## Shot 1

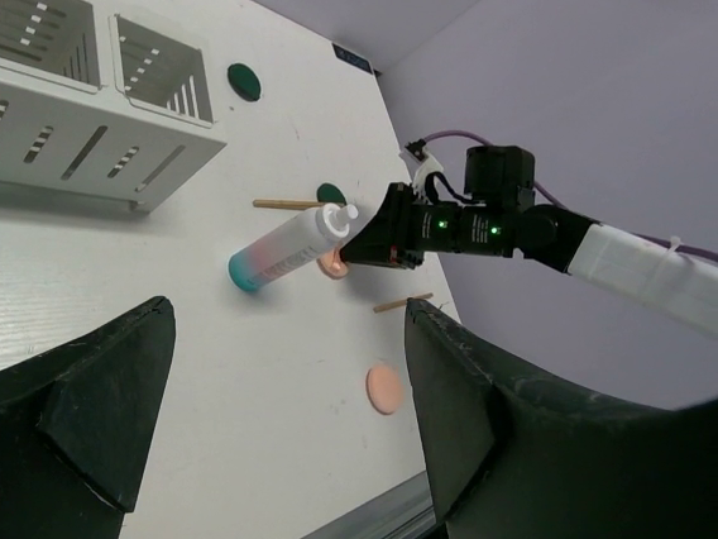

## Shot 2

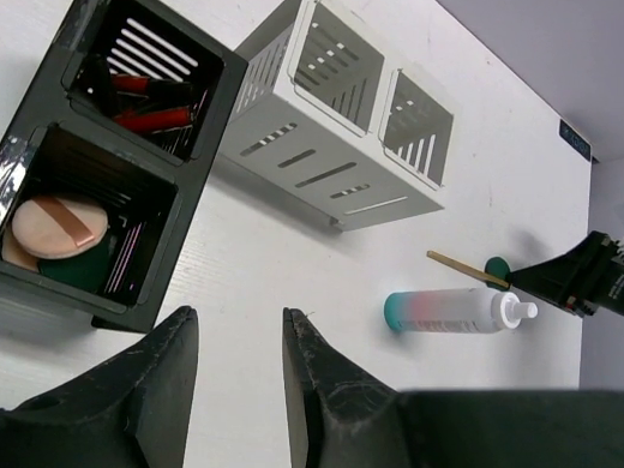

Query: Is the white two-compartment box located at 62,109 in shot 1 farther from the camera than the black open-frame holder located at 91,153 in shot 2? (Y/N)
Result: Y
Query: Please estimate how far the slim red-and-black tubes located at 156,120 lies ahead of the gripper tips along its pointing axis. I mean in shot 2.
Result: ~17.3 cm
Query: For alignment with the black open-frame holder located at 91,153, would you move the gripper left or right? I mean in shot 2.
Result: Left
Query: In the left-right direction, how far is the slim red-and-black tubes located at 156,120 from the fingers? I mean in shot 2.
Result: Left by 5.8 cm
